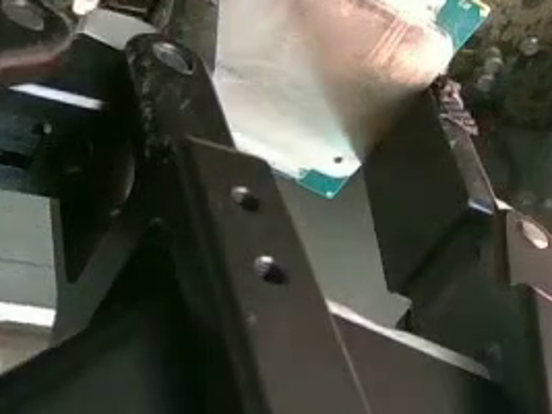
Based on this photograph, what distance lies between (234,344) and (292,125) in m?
0.090

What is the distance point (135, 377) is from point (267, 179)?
1.16 inches

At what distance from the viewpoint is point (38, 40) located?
0.319 ft

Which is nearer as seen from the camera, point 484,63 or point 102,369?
point 102,369

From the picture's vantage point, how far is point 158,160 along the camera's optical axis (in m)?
0.092

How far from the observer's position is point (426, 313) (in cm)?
12.3

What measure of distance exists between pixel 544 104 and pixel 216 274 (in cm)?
32.6

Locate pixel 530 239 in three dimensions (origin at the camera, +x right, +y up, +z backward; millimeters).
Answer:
(37, -4, -120)

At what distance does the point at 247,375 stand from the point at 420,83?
0.093 metres

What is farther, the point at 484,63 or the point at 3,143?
the point at 484,63

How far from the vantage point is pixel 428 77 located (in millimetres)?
147

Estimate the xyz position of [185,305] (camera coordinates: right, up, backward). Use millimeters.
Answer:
(-9, -9, -79)

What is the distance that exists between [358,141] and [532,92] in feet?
0.770

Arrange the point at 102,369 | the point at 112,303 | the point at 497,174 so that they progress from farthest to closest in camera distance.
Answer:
the point at 497,174 > the point at 112,303 > the point at 102,369

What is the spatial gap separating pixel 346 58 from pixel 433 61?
15 mm

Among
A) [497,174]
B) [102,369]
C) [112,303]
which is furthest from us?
[497,174]

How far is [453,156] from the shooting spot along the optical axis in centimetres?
13.4

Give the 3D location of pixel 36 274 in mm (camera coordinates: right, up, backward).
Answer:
(-76, -21, -262)

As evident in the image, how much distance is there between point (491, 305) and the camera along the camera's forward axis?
0.108 metres

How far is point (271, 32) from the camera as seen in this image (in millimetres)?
141

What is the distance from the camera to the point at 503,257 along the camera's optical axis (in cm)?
11.3

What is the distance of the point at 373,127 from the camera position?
0.155m
